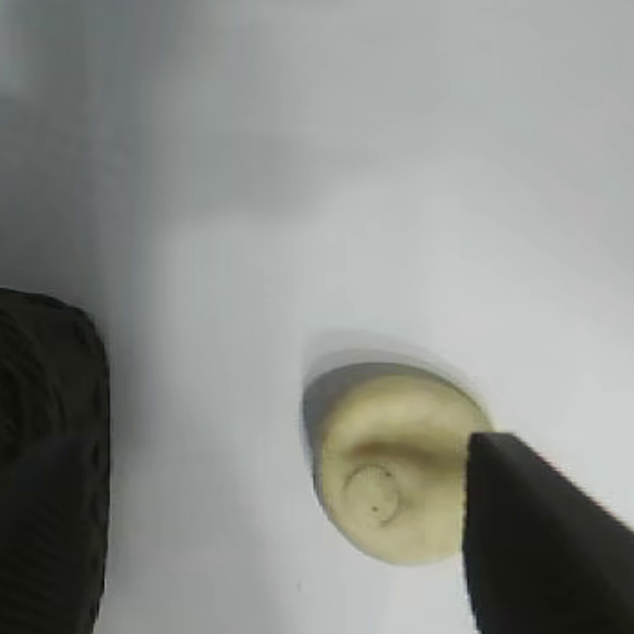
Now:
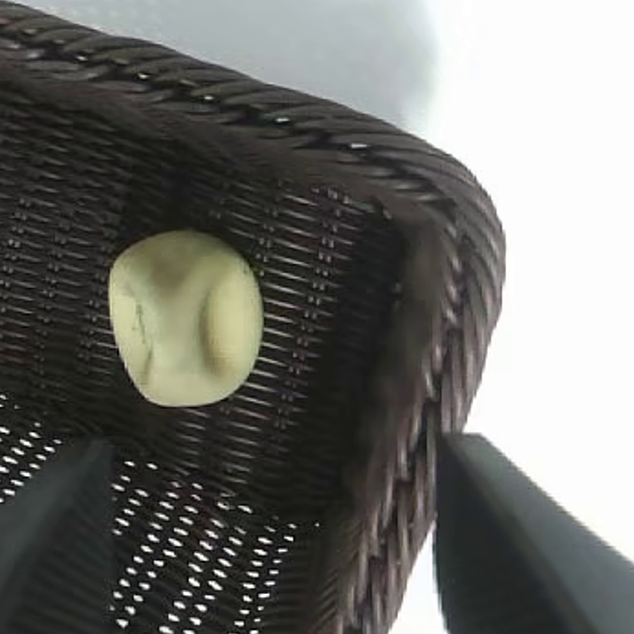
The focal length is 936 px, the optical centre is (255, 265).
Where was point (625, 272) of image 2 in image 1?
[246, 319]
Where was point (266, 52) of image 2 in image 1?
out of view
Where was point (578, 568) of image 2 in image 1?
on the gripper
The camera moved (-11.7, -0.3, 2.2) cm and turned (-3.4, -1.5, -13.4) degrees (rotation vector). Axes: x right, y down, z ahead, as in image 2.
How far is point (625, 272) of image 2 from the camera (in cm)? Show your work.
Same point in image 1: (246, 319)
Lens distortion: small
With the camera's turn undone = (246, 319) rotated by (3.4, 1.5, 13.4) degrees = (264, 263)
Disparity in x = 264 − 625 = -361 px
Pixels from centre = 264 − 255 = 9 px
Depth = (focal length × move right − pixels from centre × move ahead) ÷ disparity = (936 × (-11.7) − 9 × 2.2) ÷ (-361) = (-10951.2 − 19.8) ÷ (-361) = -10971 ÷ (-361) = 30.4 cm
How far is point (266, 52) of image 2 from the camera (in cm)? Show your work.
Same point in image 1: out of view, so can't triangulate
Depth ≈ 33.4 cm
